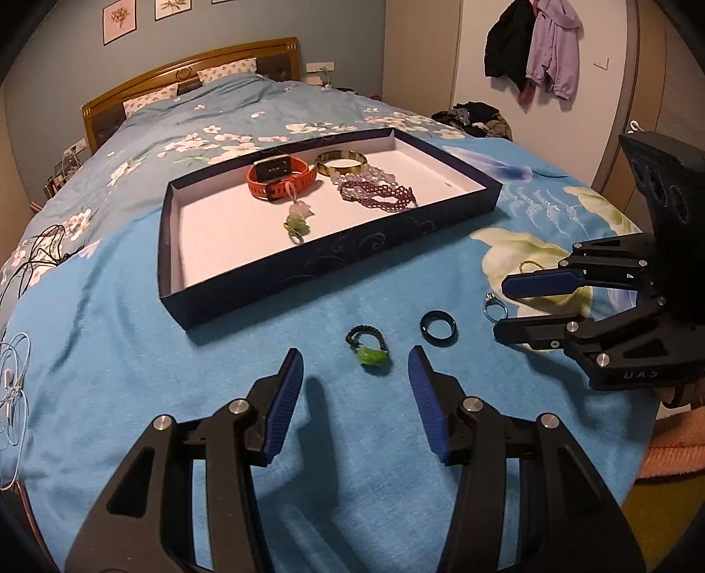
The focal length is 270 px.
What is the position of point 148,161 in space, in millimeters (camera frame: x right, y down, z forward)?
(-494, -294, 456)

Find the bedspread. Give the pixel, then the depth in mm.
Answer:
(132, 374), 120 mm

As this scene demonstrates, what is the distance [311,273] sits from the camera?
174 millimetres

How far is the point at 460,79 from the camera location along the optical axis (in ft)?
4.662

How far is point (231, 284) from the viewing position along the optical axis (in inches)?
5.70

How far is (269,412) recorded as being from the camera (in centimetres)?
7.5

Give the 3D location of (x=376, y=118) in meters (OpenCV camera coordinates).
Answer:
(0.073, -0.570, 0.807)

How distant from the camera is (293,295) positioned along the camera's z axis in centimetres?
17.0

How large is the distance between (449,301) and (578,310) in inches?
4.67

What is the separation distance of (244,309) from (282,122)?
0.887 meters

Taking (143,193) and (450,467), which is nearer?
(450,467)

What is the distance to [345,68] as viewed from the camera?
1.871 metres

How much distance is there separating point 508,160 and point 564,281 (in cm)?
32.5

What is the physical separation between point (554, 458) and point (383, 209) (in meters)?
0.223

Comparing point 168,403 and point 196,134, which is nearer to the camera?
point 168,403

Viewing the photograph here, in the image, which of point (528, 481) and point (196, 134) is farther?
point (196, 134)

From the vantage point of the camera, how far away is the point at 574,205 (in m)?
0.286

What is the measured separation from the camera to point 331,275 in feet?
0.596
